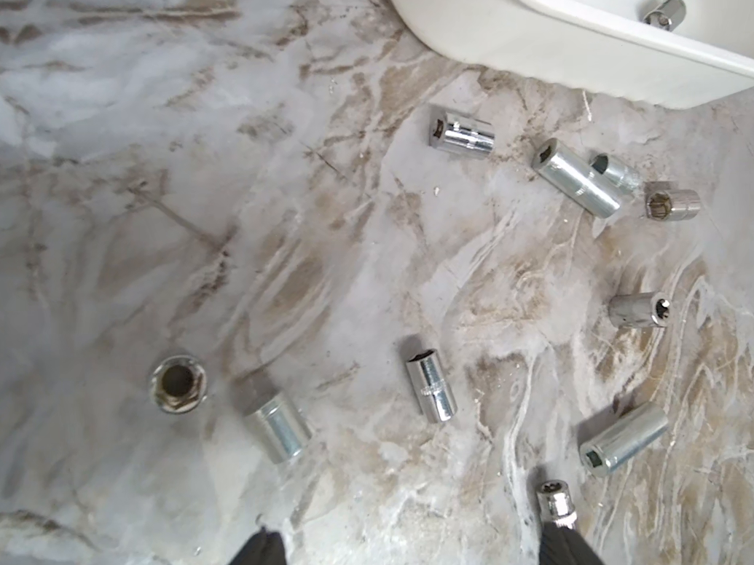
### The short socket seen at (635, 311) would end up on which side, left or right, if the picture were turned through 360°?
right

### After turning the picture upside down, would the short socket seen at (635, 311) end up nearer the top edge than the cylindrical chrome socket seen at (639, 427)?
no

